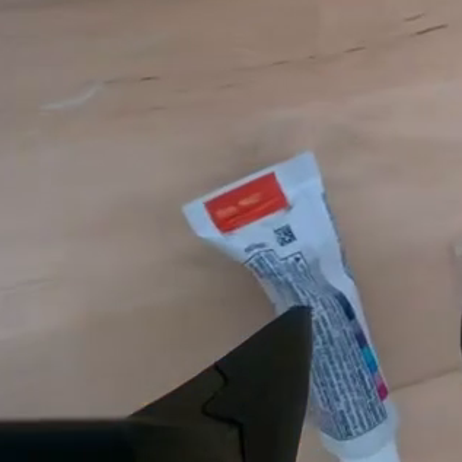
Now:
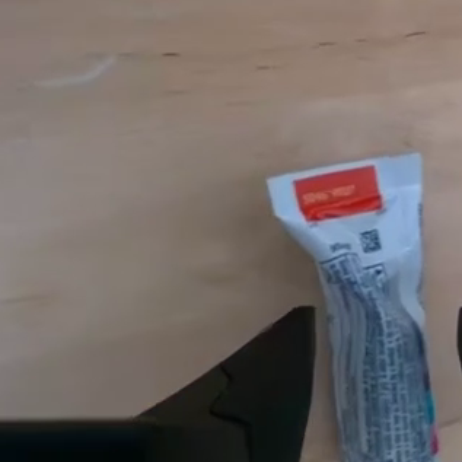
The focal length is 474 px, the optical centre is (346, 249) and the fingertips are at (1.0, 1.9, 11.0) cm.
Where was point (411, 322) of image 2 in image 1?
[336, 295]
